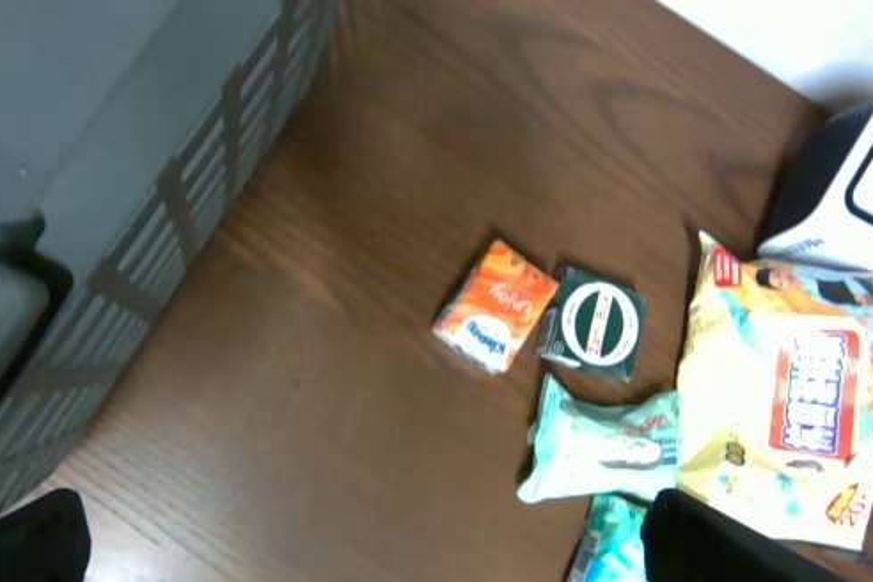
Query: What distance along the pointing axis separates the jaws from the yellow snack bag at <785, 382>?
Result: 25 centimetres
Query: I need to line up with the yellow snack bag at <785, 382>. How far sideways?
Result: right 28 centimetres
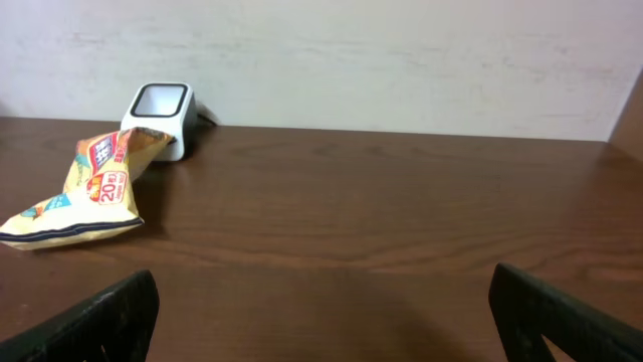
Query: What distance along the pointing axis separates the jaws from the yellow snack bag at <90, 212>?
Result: 19 centimetres
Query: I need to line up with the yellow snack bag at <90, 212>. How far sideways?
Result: left 21 centimetres
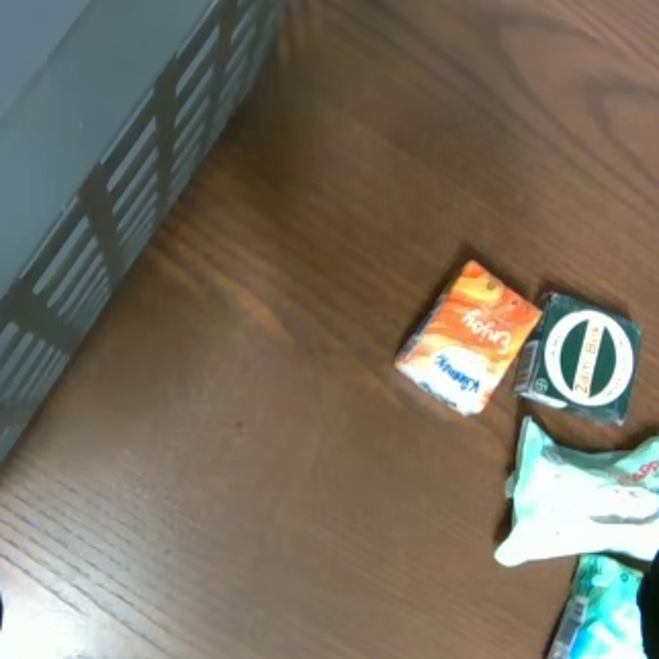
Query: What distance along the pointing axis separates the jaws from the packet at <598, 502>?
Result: 22 centimetres
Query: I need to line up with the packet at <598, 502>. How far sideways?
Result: right 16 centimetres
